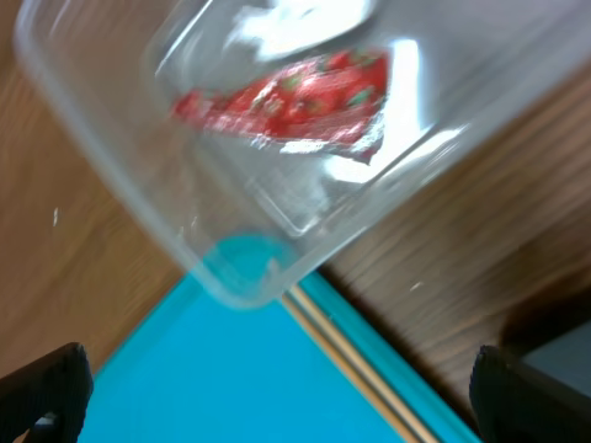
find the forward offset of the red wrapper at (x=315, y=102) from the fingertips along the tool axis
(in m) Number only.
0.171

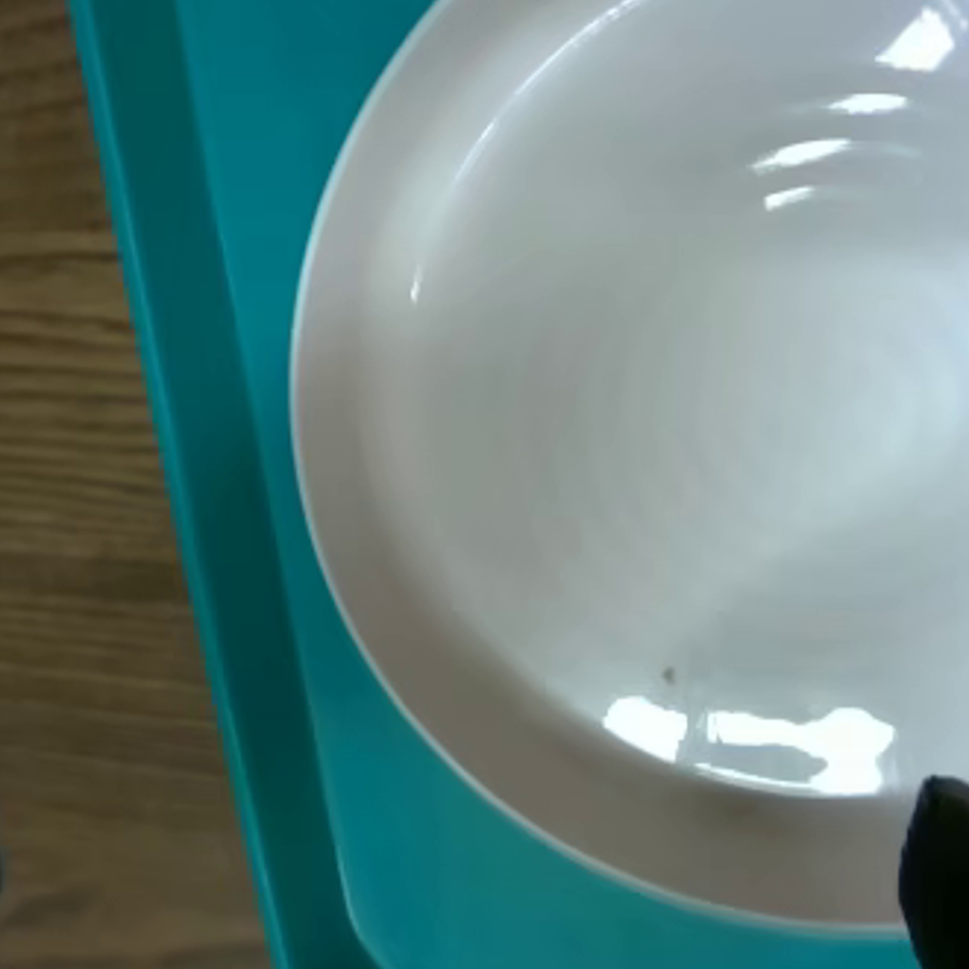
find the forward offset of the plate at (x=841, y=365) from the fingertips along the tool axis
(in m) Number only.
0.091

